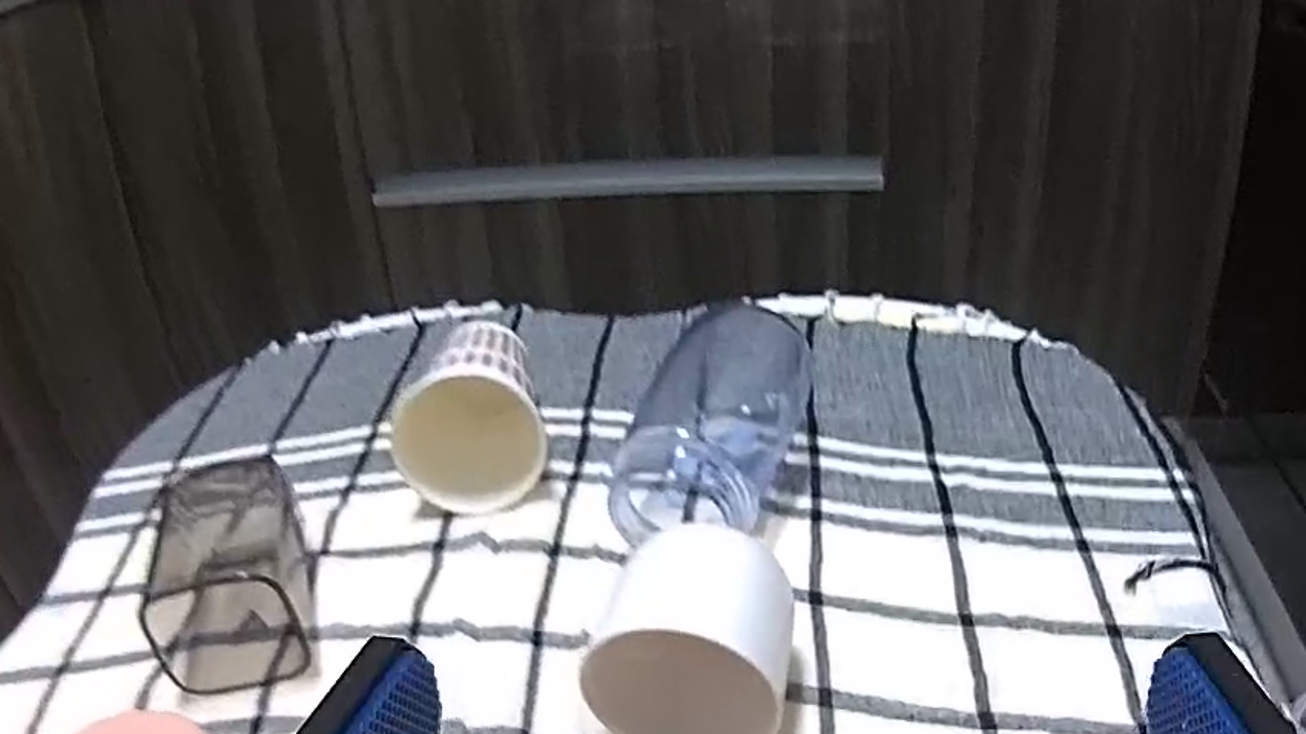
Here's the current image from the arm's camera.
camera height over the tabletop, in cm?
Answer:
About 27.3 centimeters
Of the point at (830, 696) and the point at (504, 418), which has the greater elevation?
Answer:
The point at (504, 418)
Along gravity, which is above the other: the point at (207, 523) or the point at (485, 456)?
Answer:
The point at (207, 523)
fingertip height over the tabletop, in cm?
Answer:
About 17.5 centimeters
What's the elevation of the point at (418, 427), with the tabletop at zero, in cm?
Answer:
About 4.6 centimeters
